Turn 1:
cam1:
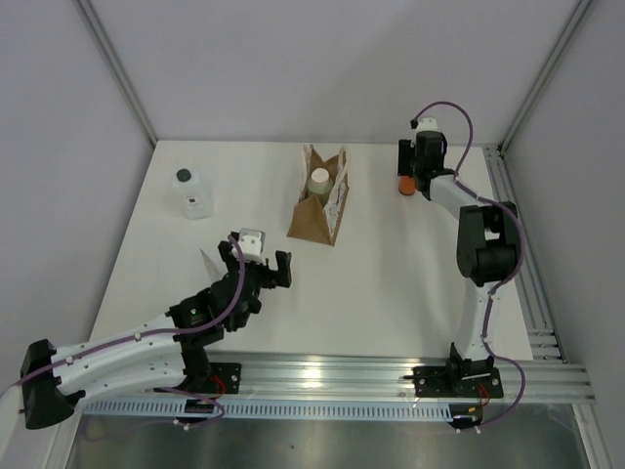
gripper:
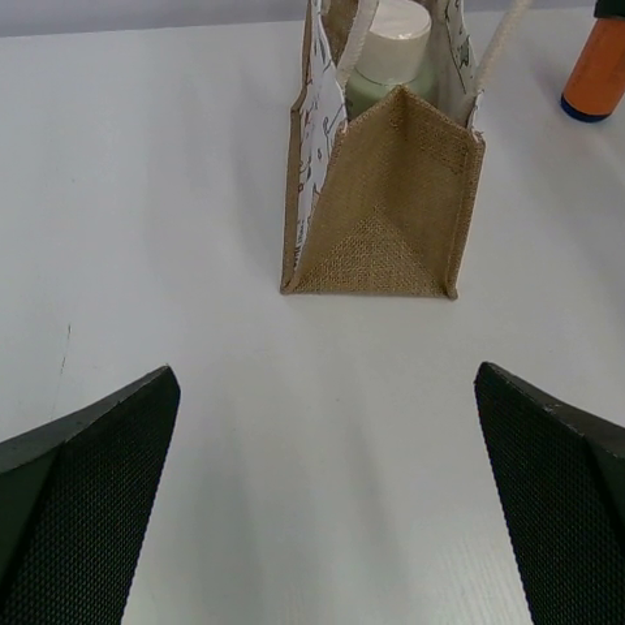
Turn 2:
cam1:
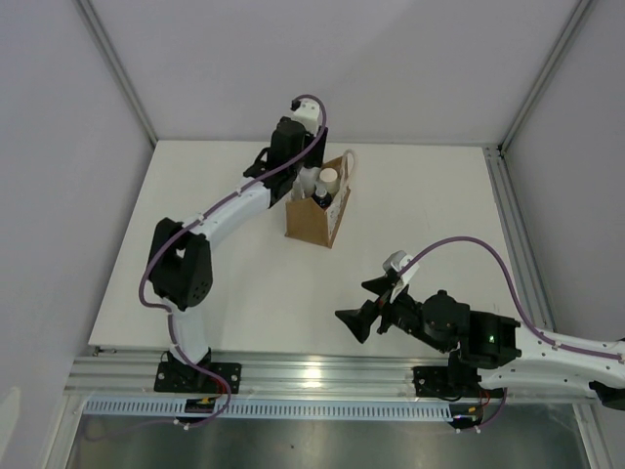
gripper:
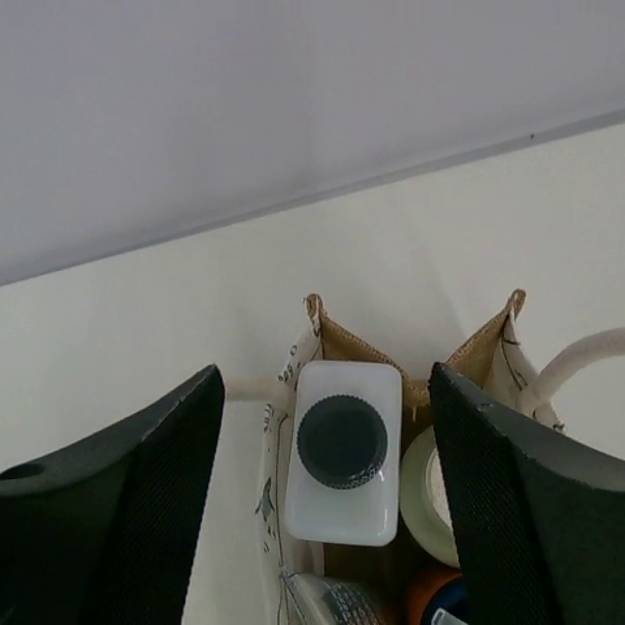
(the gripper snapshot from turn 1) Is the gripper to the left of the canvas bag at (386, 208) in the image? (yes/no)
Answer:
yes
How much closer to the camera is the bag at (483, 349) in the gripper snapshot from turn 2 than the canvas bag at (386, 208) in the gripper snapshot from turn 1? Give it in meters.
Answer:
0.097 m
